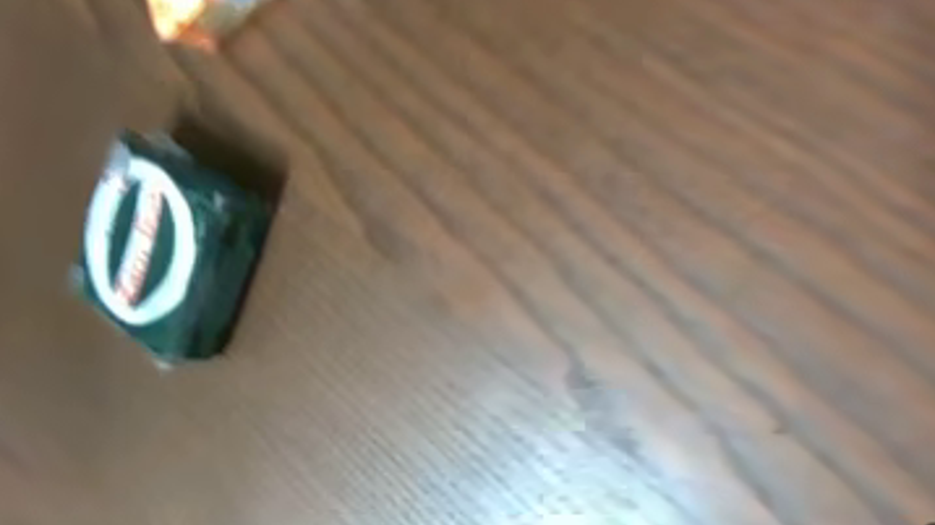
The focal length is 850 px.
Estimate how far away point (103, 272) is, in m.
0.302
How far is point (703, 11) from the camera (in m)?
0.213
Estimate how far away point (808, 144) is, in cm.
20.2
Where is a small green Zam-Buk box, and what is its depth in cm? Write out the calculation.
Position in the image: (178, 225)
Opposite edges: (133, 339), (199, 165)
Span in pixels = sqrt((199 - 133)^2 + (339 - 165)^2) = 186 px
Physical span ≈ 6.4 cm
Depth = focal length * physical span / span in pixels = 850 * 6.4 / 186 = 29.2 cm
